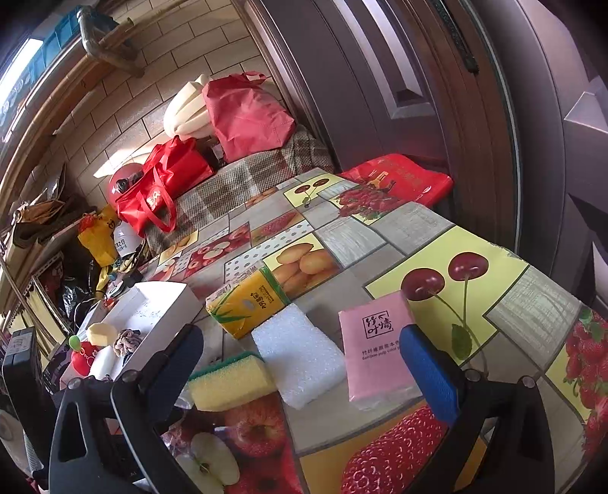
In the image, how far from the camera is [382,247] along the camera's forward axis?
0.25 m

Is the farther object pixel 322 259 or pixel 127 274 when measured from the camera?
pixel 127 274

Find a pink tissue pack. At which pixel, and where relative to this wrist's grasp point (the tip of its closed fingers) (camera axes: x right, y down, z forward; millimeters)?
[376, 342], offset (44, 15, 1)

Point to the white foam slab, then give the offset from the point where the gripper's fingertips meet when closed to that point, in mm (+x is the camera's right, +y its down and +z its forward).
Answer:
(300,357), offset (-2, 35, 29)

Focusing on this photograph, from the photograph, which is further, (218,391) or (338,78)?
(338,78)

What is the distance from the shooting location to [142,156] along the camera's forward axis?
31.68 inches

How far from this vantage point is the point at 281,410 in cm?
14.5

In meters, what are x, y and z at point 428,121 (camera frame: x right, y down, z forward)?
(0.320, -0.341, 0.451)

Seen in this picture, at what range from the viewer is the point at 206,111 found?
675 millimetres

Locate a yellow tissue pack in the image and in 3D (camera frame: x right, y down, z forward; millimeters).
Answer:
(247, 304), at (-52, 45, 221)

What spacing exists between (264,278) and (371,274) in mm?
106

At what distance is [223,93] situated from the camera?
610 mm

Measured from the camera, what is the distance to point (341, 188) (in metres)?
0.46

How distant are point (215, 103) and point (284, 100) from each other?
318 millimetres

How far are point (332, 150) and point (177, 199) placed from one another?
0.57 meters

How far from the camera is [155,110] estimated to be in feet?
2.65

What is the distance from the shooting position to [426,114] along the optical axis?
441 millimetres

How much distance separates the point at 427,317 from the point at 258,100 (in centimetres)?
77.6

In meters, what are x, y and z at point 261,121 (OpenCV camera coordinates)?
(-0.125, -0.424, 0.636)

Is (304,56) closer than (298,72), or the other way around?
(304,56)
